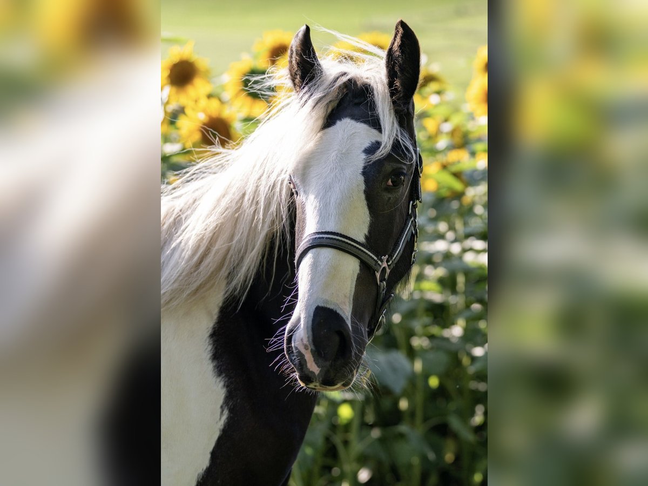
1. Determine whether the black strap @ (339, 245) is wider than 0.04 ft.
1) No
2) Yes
2) Yes
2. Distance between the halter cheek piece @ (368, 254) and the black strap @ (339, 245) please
0.2 ft
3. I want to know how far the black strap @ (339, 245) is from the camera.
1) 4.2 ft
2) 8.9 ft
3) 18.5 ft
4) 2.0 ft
1) 4.2 ft
